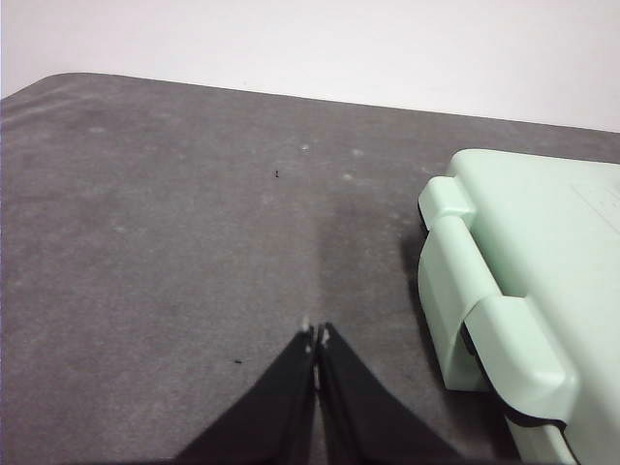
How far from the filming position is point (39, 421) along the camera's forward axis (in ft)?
0.692

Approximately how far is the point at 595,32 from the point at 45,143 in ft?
2.404

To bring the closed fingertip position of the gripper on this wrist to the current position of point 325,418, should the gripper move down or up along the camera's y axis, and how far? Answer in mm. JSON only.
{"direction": "down", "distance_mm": 57}

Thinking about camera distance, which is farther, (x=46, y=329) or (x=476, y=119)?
(x=476, y=119)

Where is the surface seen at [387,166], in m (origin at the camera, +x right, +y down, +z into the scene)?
(0.080, -0.077, 0.506)

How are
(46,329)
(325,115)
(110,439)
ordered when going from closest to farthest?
(110,439) → (46,329) → (325,115)

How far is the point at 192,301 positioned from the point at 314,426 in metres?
0.116

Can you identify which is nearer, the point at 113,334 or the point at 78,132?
the point at 113,334

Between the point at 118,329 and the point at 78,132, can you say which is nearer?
the point at 118,329

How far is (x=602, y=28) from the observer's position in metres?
0.635

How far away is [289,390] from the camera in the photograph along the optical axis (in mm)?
85

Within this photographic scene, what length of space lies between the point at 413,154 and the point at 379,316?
300mm

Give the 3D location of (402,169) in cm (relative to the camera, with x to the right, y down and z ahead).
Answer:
(9.7, -7.3, 50.3)

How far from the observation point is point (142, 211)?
14.52 inches

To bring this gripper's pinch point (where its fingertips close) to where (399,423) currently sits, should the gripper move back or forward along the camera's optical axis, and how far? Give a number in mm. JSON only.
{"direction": "back", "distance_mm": 49}

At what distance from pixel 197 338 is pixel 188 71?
0.514m

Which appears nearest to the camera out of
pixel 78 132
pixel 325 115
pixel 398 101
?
pixel 78 132

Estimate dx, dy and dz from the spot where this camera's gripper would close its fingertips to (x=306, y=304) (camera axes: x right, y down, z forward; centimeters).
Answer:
(-0.8, 1.9, 17.7)

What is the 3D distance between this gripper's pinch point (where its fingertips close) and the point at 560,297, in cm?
12.9

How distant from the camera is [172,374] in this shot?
242mm

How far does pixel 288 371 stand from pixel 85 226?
30.8 centimetres

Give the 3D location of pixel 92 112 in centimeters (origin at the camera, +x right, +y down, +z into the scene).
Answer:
(-27.2, -14.6, 53.5)

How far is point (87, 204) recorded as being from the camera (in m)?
0.368

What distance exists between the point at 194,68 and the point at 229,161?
0.270 metres

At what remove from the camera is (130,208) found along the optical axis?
37.1 cm

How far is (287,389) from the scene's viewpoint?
8.5 centimetres

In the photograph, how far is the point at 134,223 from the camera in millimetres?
354
